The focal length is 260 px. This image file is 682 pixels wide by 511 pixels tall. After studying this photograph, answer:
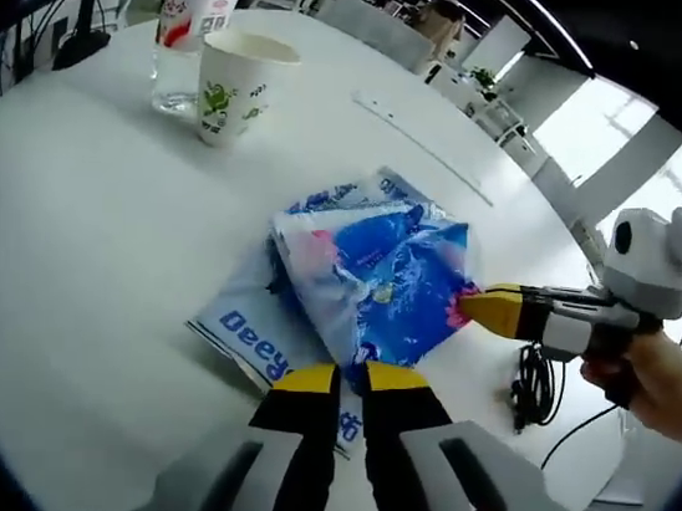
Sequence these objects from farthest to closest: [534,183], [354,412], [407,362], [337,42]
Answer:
[534,183], [337,42], [407,362], [354,412]

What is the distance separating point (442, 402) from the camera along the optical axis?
0.528 feet

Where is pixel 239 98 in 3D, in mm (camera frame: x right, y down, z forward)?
(-69, -104, 143)

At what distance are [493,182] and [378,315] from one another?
1.612 feet

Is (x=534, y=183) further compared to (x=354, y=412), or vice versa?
(x=534, y=183)

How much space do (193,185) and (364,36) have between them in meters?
0.994

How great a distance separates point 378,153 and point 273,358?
252 millimetres

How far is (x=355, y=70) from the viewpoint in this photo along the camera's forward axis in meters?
0.439

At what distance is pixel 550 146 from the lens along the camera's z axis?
2676mm

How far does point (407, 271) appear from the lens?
15.9 centimetres

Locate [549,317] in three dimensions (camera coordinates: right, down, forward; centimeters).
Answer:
(12.5, 3.9, 11.8)

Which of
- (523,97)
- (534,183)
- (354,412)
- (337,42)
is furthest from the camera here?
(523,97)

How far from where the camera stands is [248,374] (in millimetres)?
97

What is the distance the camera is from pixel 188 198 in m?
0.149

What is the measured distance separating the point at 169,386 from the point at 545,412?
1.181 feet

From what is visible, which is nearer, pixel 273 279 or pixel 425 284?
pixel 273 279

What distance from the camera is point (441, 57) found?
6.349 ft

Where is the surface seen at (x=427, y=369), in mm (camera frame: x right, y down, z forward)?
(61, 83, 170)

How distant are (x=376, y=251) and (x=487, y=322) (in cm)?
9.0

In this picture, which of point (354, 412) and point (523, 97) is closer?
point (354, 412)

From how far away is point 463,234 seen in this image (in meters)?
0.183

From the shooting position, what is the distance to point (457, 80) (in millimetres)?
2284

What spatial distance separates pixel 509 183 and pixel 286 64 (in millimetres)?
651
